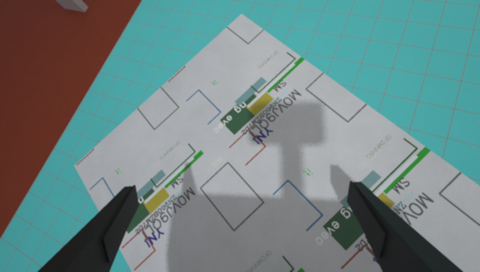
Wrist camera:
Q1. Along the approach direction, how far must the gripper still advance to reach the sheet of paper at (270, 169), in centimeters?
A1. around 6.7cm

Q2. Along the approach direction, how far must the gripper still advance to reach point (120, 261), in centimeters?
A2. around 4.7cm

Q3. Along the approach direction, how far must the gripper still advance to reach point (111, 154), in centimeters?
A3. around 11.2cm

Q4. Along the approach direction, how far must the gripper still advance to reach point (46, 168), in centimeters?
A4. around 12.2cm

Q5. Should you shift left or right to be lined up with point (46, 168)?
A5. left

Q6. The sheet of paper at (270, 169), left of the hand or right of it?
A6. right

